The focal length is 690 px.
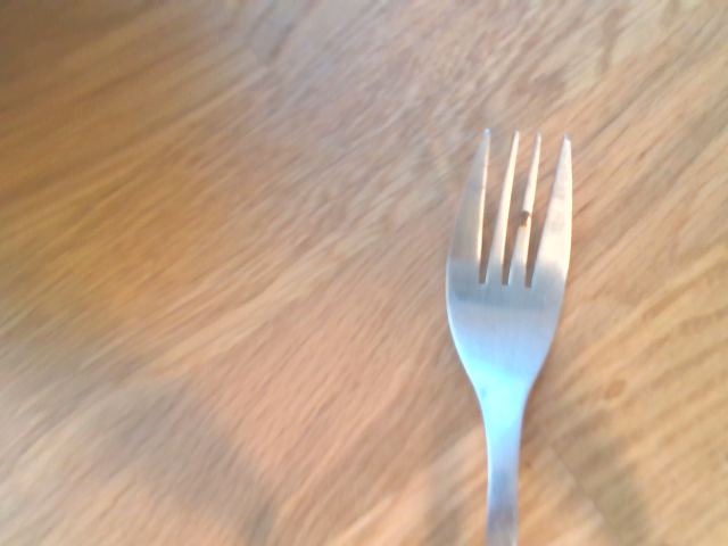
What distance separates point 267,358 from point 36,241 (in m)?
0.066

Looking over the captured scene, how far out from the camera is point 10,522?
0.163 meters

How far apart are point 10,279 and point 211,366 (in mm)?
55

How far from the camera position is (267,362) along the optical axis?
0.170 metres

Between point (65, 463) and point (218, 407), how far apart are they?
3.8 centimetres

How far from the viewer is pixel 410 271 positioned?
174 mm

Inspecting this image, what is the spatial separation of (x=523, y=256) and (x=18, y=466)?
13.3cm

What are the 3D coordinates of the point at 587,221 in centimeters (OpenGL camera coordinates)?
(5.7, 1.2, -17.7)

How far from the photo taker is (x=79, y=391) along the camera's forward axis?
16.9cm

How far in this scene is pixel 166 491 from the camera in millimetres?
165

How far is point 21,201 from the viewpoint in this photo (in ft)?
0.584

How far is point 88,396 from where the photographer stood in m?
0.169

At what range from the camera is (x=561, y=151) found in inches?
7.09

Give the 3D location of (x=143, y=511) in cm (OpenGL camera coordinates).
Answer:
(-5.2, -5.8, -16.4)

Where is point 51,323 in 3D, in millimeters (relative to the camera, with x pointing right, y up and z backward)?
(-78, -14, -172)

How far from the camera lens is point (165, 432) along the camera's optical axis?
168 millimetres

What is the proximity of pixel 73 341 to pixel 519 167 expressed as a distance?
12.1 centimetres

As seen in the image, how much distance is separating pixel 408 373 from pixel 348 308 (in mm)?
22
